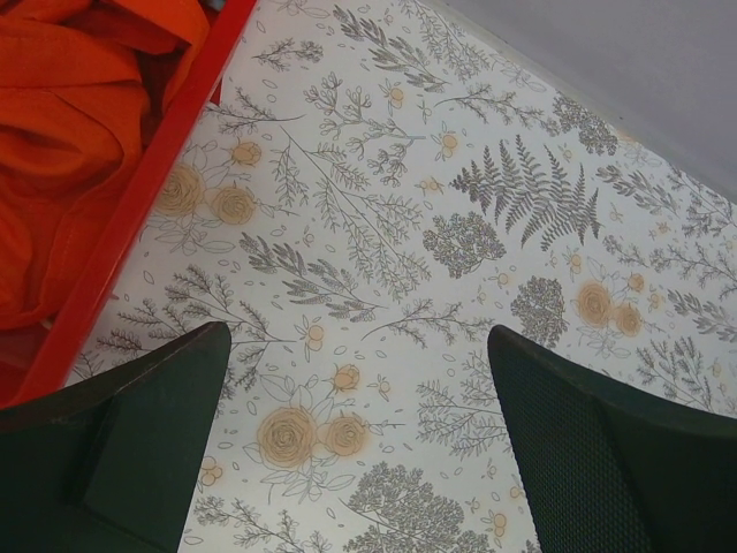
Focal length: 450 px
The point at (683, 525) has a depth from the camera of 2.5 inches.
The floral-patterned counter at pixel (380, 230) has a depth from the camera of 13.5 inches.
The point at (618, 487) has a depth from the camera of 2.9 inches.
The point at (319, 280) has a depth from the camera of 12.7 inches.
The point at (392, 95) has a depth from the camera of 14.3 inches.
